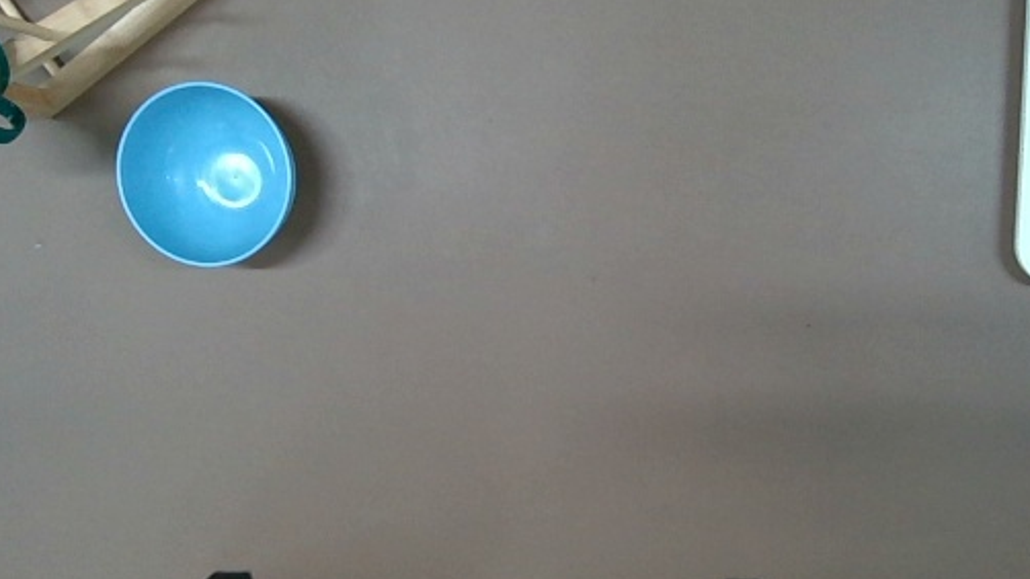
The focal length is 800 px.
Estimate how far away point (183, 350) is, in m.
0.658
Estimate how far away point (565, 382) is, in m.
0.642
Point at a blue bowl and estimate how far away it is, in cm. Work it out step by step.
Location: (208, 171)
Edges: (139, 108), (270, 239)
Size in pixels = √((270 - 139)² + (239 - 108)²) = 185 px
Real size ≈ 13.3 cm
Distance from the camera = focal length · real size / size in pixels = 800 · 13.3 / 185 = 57.5 cm
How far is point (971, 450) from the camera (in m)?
0.631
